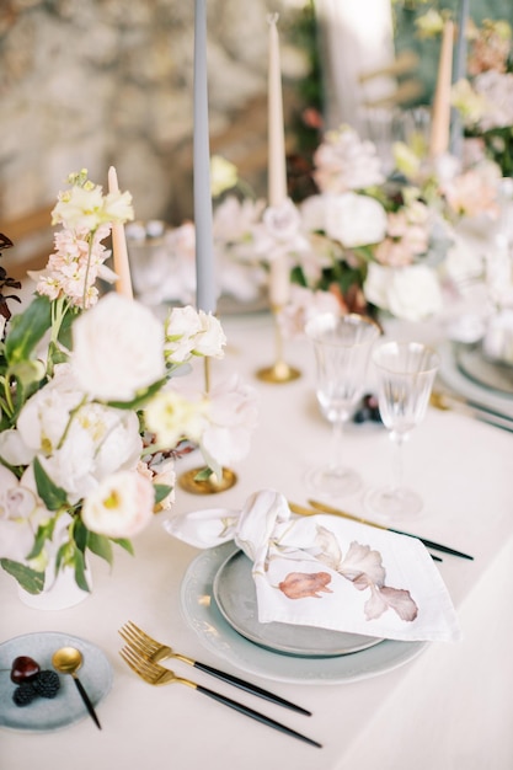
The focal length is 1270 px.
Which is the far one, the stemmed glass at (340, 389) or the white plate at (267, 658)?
stemmed glass
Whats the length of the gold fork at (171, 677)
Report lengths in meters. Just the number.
0.21
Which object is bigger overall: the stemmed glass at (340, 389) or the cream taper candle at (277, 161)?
cream taper candle
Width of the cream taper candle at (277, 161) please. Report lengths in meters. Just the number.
0.02
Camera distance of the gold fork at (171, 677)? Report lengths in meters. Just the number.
1.19
